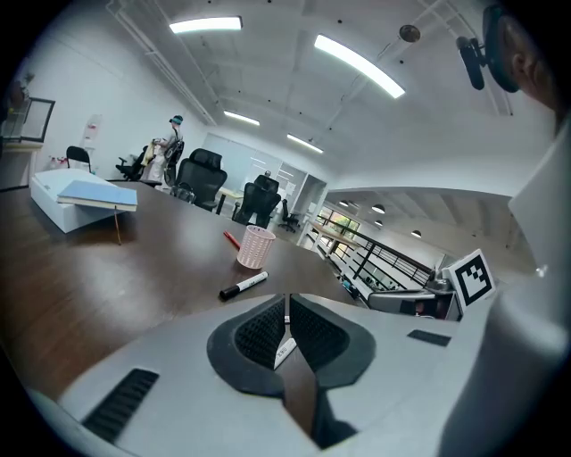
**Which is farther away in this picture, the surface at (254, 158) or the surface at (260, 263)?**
The surface at (254, 158)

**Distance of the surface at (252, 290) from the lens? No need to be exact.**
Roughly 0.3m

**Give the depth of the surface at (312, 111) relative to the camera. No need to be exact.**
Roughly 3.2m

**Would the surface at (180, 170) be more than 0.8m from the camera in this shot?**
Yes

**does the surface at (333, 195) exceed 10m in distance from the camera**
No

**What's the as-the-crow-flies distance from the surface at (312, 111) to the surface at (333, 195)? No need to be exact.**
Roughly 3.6m

